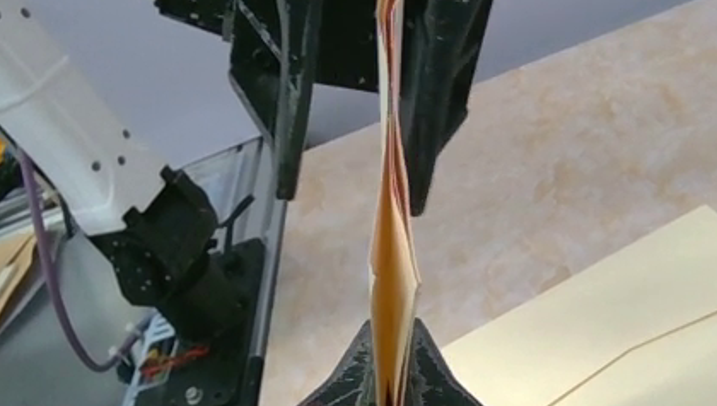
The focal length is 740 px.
Which has the larger depth value, point <702, 369> or point <69, 118>?
(1) point <702, 369> (2) point <69, 118>
(2)
Which has the larger depth value, point <195, 38> or point <524, 115>?
(1) point <195, 38> (2) point <524, 115>
(1)
Which has the larger depth value, point <451, 41> or point <251, 273>?
(1) point <451, 41> (2) point <251, 273>
(2)
Where along the depth axis is point <60, 386>, counting from the camera?
(1) 68.8 cm (2) 100.1 cm (3) 32.6 cm (4) 47.3 cm
(1)
Distance, point <702, 369> to point <60, 386>?
(1) 143.0 cm (2) 230.4 cm (3) 55.0 cm (4) 88.7 cm
(3)
